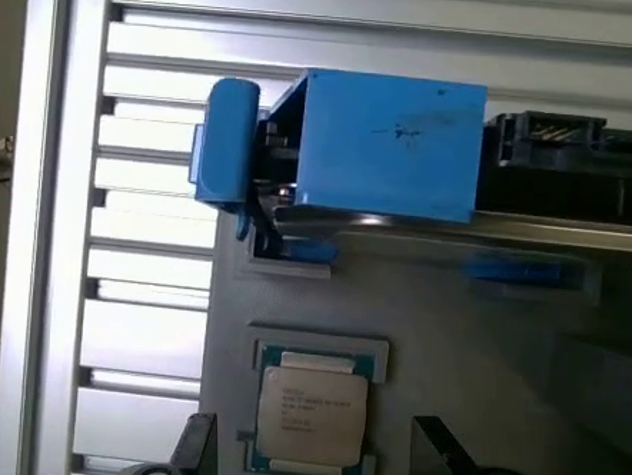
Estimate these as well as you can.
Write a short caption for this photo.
Robot gripper above a computer processor
Pick the nearer of the spot near x=392, y=149 and the spot at pixel x=548, y=100. Tell me briefly.
The spot near x=392, y=149 is closer to the camera.
From the camera, how far is the cpu near x=309, y=412 (inches)? Tell me briefly.
It's roughly 8.5 in from the lens.
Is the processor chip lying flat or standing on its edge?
The processor chip is lying flat.
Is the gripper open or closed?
It's open.
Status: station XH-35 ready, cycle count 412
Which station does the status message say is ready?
The status message says station XH-35 is ready.
